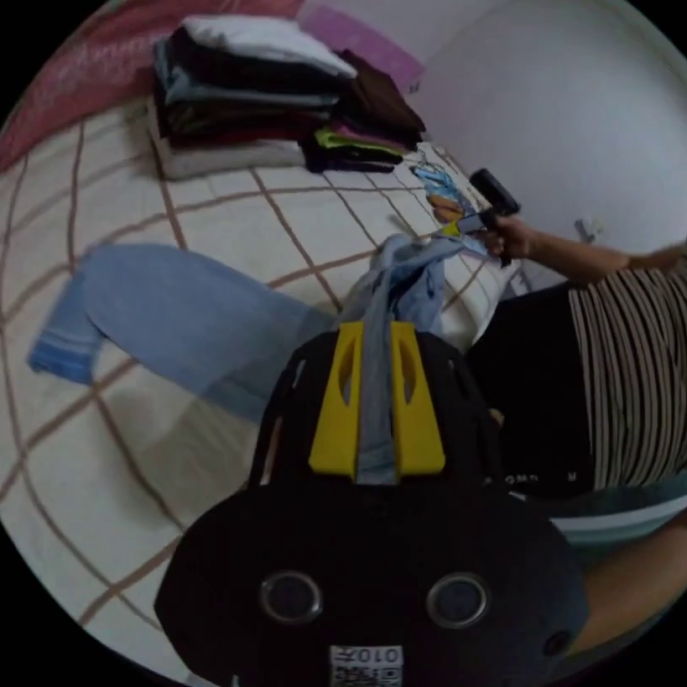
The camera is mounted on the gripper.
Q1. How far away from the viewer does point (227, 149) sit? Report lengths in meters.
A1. 0.340 m

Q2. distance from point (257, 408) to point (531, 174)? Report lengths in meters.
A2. 2.044 m

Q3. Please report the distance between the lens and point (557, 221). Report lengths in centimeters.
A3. 108.3 cm

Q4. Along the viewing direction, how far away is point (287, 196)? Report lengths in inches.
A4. 17.8 in

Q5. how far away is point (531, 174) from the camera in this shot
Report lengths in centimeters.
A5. 103.1 cm

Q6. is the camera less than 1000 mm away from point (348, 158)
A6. yep

